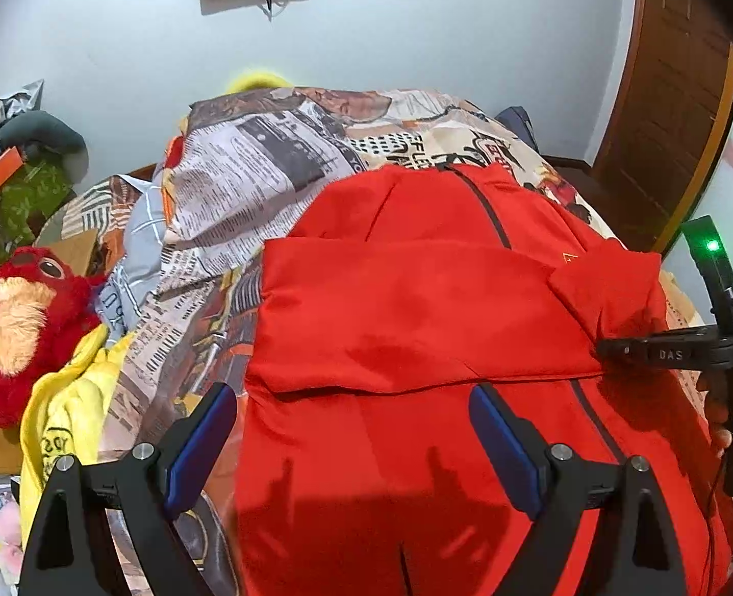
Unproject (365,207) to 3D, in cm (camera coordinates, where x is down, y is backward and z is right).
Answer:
(-10.2, -34.6, 0.0)

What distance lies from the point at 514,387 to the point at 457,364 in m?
0.050

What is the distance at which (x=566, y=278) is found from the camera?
0.278 meters

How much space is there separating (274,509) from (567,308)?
0.310m

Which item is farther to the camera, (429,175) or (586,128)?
(586,128)

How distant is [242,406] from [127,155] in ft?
4.578

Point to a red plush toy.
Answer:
[20, 320]

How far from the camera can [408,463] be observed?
0.184m

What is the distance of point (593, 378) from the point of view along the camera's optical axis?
216mm

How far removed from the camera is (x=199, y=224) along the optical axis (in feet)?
1.188

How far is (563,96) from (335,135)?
66.86 inches

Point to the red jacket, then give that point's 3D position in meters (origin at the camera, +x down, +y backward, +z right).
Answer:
[403, 304], at (0.006, -0.279, 0.033)

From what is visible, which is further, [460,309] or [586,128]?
[586,128]

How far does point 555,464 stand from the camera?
0.064 meters

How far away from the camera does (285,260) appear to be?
32.7 centimetres

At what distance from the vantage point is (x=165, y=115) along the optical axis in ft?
3.048

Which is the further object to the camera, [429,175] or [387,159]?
[387,159]

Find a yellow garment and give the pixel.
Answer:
[66,422]

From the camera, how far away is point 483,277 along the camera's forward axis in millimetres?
286

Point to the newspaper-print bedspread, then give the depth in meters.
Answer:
[260,167], 0.391 meters

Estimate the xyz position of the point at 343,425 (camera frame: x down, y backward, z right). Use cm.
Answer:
(9.4, -21.8, -1.6)
